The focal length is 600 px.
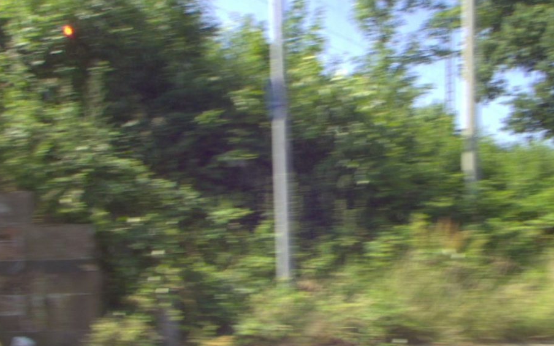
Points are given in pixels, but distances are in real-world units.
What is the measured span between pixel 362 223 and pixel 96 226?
429 cm

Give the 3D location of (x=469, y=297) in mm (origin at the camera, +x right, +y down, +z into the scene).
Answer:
(2865, 1771, 8742)

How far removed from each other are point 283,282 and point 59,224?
3.07 meters

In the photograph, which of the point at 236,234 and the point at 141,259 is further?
the point at 236,234

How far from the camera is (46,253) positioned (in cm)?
778

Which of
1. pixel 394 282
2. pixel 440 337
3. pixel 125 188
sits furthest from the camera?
pixel 125 188

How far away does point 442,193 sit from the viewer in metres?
10.9

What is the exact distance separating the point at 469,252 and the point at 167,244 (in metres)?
4.91

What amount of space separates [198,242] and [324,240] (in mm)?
2019

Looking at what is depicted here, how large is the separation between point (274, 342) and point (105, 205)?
311cm

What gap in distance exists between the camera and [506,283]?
382 inches

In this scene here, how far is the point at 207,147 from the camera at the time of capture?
35.0ft

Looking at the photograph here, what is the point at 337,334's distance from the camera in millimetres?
7520

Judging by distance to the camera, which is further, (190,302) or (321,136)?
(321,136)

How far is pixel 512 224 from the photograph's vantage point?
11934 millimetres

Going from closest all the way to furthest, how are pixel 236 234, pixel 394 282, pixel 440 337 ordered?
1. pixel 440 337
2. pixel 394 282
3. pixel 236 234

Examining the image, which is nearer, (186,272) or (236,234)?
(186,272)

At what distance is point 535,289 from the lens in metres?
9.56

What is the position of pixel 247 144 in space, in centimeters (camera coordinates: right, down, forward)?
(-48, -43, 1009)

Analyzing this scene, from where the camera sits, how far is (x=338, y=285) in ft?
27.7

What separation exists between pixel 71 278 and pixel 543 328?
6.46m

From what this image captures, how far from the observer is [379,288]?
838 cm

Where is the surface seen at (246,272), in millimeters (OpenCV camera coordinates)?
(-439, 1395, 8670)
